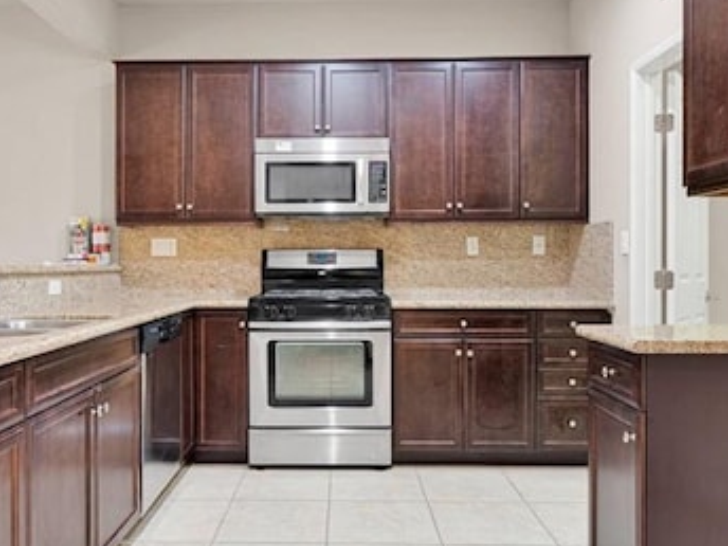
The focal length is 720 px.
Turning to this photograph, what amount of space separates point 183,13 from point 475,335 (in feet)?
8.99

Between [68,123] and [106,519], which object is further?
[68,123]

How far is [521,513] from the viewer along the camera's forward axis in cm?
335

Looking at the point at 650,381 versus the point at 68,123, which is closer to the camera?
the point at 650,381

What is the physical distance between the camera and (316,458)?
4007 millimetres

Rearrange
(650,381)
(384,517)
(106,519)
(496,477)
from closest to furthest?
(650,381) < (106,519) < (384,517) < (496,477)

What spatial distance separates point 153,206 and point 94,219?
52cm

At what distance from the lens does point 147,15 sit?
4569 mm

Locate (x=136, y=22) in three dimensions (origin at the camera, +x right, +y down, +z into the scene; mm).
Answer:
(-1477, -1626, 4569)

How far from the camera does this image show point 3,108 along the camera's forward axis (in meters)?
4.46

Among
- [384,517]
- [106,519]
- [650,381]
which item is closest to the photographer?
[650,381]

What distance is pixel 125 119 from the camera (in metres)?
4.23

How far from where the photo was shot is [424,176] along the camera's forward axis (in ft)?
14.2

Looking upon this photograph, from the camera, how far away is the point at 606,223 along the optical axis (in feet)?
13.3

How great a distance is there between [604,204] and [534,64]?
0.94 meters

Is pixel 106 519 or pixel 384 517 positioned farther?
pixel 384 517

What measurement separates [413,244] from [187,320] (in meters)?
1.53

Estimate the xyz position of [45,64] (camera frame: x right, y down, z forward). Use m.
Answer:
(-2.04, -1.33, 4.47)

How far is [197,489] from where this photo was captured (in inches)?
142

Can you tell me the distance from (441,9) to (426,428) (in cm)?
260

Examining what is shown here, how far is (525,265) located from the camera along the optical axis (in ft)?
15.3

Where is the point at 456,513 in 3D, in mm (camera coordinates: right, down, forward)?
(413, 1094, 3330)

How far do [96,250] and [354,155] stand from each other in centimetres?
169
